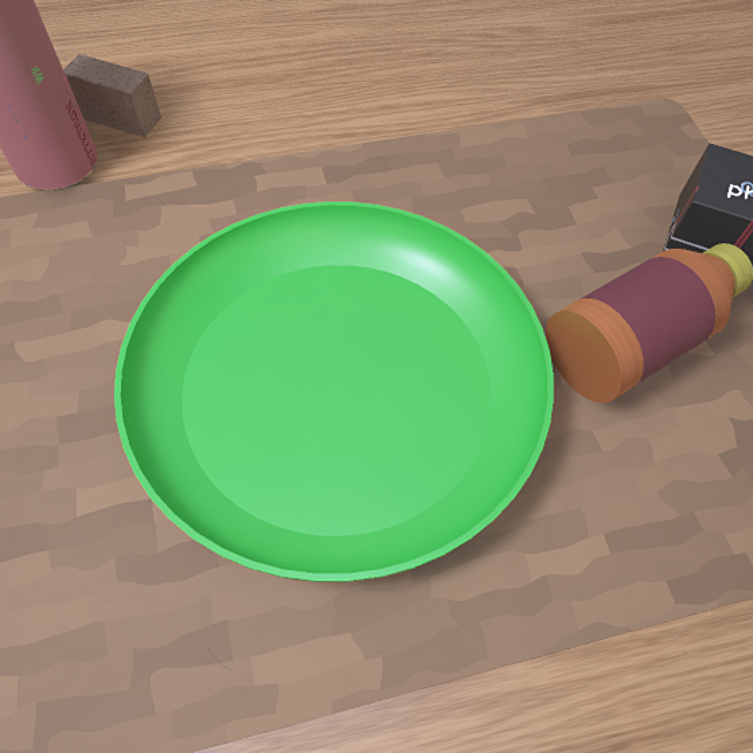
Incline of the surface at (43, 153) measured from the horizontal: 90 deg
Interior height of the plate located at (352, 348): 25 millimeters
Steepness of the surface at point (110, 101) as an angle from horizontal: 90 deg
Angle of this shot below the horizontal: 60 deg
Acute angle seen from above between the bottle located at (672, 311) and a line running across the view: 33 deg
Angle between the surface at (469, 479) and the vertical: 64 deg
